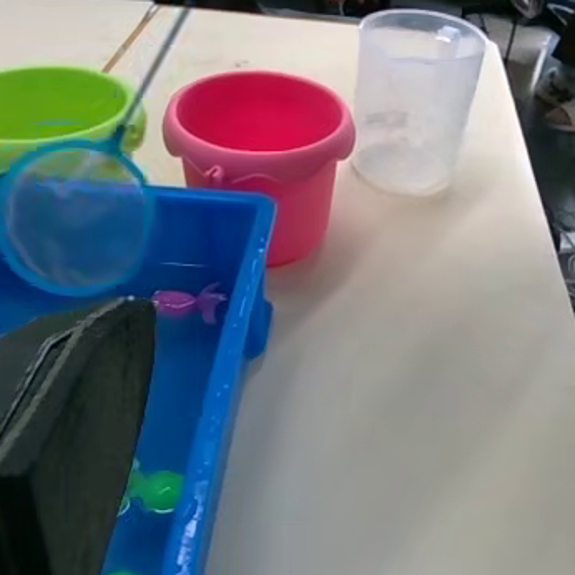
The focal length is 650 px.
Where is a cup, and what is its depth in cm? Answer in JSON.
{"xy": [427, 80], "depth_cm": 43.3}
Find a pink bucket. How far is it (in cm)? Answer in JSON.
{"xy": [265, 133], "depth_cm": 43.8}
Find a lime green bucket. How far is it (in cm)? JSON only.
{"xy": [2, 113], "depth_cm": 38.0}
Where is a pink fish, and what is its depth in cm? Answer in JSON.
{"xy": [173, 304], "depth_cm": 35.0}
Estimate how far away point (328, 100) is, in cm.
40.5
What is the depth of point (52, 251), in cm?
31.3
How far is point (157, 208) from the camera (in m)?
0.33
